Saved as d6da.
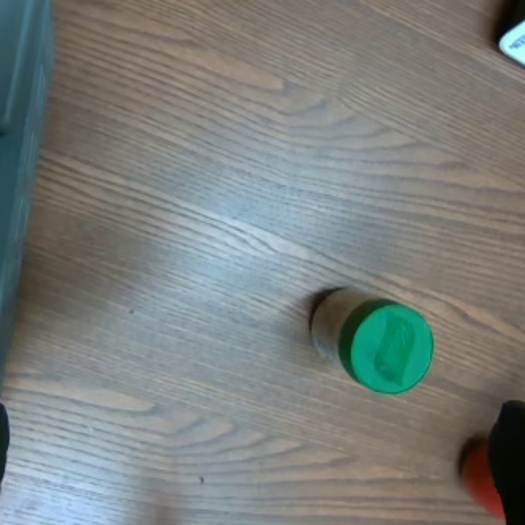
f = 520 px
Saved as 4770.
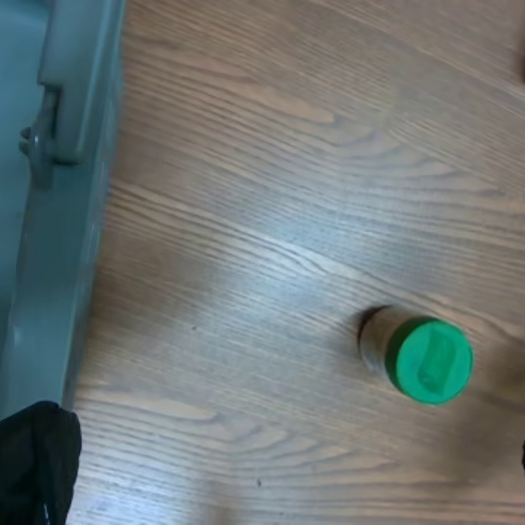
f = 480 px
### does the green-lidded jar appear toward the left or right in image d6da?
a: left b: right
b

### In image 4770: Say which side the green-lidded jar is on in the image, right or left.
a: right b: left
a

